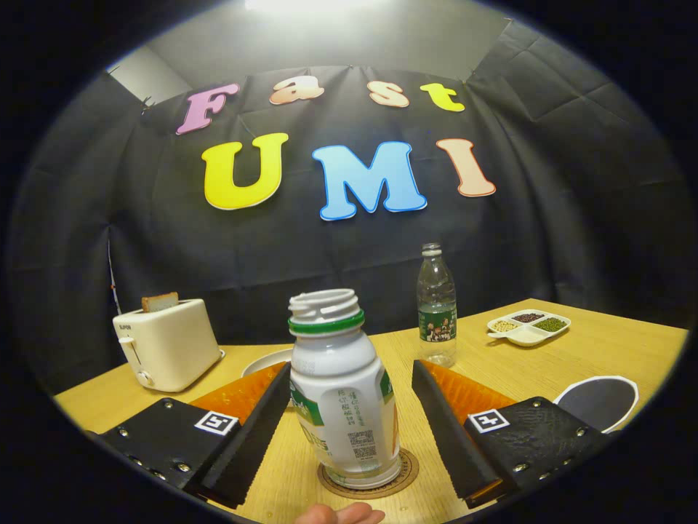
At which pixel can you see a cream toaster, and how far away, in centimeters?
(167, 350), 27.4 centimeters

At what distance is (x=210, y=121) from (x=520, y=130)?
4.175 ft

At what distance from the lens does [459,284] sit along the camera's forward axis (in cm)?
68.4

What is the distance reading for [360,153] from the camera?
697 millimetres

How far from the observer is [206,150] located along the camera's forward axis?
0.657 metres

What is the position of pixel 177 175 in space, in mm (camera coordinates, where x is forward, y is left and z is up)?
(638, 620, 362)

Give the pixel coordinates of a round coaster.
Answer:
(410, 469)

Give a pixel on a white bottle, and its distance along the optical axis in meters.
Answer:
(344, 393), 0.098 meters

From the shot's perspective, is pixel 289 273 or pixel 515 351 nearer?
pixel 515 351

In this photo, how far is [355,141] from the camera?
701 mm

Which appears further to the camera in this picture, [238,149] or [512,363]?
[238,149]

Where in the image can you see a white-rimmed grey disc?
(601, 399)

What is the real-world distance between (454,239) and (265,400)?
725mm

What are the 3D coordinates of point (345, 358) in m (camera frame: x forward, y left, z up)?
(0.105, 0.002, -0.052)

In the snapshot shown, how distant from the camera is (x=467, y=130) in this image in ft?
2.435

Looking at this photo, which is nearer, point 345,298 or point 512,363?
point 345,298

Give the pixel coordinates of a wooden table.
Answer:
(561, 363)

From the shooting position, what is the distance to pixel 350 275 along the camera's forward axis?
656 millimetres

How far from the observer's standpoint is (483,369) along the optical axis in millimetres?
272

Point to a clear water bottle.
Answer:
[437,310]

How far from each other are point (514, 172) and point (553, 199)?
19.4 cm

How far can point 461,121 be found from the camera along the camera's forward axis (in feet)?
2.450
